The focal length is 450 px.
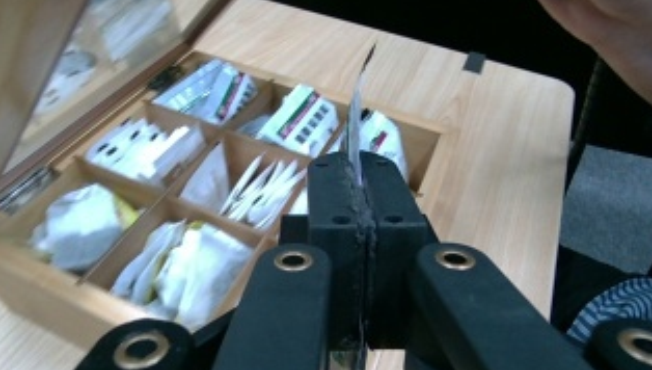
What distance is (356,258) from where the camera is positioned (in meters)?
0.088

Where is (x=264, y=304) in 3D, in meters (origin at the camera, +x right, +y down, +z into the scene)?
(-0.009, 0.018, 0.068)

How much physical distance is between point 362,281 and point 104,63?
0.784ft

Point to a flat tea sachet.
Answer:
(356, 121)

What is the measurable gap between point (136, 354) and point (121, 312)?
0.168 meters

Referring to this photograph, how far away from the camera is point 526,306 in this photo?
66 millimetres

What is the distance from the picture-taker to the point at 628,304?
0.372 m

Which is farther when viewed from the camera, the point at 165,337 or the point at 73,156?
the point at 73,156

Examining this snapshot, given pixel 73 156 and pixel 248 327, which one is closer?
pixel 248 327

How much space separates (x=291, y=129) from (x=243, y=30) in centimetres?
30.2

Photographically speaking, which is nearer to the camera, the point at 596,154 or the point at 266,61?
the point at 266,61

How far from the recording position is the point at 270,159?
30.9 cm

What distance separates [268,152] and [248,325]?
24.8 cm

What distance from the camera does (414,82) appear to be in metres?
0.508

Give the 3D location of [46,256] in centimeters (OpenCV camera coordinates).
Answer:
(-15.3, 3.9, 24.1)

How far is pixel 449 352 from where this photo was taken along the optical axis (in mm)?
66

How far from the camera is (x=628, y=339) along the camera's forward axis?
60 mm

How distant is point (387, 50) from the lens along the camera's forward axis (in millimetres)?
550
